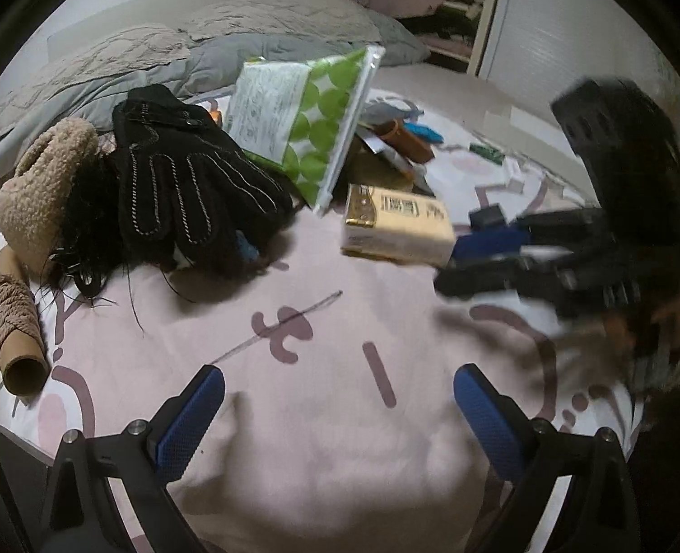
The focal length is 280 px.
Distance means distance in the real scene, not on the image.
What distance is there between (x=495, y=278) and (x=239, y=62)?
0.768m

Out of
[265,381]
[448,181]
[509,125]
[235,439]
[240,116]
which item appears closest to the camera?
[235,439]

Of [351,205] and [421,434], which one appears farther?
[351,205]

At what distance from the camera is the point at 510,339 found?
153mm

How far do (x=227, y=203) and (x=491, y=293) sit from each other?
15.6 centimetres

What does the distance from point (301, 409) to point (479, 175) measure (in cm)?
31.9

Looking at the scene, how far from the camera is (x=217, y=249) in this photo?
0.138 m

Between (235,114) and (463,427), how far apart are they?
32.0 cm

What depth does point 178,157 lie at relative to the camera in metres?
0.157

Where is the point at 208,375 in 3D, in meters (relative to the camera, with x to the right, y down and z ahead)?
(-0.051, 0.038, 0.095)

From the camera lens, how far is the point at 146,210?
0.386 ft

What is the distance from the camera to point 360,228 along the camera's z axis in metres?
0.169

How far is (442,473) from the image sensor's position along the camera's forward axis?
0.331 feet

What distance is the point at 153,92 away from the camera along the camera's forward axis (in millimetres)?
197

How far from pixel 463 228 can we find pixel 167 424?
0.800 ft

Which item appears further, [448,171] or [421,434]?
[448,171]

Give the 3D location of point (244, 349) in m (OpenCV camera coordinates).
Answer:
(-0.051, 0.039, 0.138)

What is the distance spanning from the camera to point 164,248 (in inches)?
4.76

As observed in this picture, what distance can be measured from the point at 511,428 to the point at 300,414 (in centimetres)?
9.3

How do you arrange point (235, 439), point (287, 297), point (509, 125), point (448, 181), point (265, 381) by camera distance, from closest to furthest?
point (235, 439) < point (265, 381) < point (287, 297) < point (448, 181) < point (509, 125)

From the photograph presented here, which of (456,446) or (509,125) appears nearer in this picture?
(456,446)

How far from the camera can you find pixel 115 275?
6.26 inches

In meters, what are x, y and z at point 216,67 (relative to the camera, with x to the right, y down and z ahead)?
(-0.305, -0.527, 0.496)
